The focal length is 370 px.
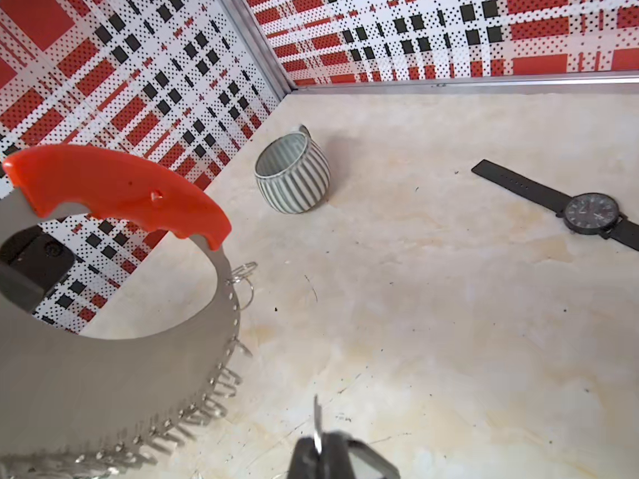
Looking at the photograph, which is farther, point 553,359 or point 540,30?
point 540,30

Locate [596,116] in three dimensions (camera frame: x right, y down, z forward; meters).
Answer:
(0.289, -0.120, 0.394)

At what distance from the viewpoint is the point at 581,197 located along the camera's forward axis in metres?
0.340

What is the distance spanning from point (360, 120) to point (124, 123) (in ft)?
1.393

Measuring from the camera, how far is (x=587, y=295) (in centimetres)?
29.4

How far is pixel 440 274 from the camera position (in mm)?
370

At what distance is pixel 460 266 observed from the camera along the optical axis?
1.197 feet

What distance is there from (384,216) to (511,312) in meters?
0.184

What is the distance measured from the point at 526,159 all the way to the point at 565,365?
217mm

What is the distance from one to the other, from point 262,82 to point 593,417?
0.805 meters

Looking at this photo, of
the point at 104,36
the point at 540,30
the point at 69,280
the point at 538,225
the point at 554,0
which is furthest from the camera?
the point at 69,280

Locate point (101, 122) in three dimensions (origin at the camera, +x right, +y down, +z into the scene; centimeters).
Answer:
(-37.9, -19.0, 65.5)

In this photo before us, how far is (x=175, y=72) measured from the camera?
0.720 m

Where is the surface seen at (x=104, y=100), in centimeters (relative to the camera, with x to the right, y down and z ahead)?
(-37.2, -22.3, 65.2)

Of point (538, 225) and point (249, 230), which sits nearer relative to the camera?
point (538, 225)

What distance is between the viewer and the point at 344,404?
335 millimetres

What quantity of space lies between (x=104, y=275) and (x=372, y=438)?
0.621 metres

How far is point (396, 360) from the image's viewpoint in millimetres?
338

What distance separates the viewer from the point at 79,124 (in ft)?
2.088

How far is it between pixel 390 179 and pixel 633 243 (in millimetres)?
261

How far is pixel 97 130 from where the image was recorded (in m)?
0.653

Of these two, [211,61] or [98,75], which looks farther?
[211,61]

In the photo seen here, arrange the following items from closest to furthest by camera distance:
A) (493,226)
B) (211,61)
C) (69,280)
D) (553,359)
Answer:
(553,359) < (493,226) < (69,280) < (211,61)
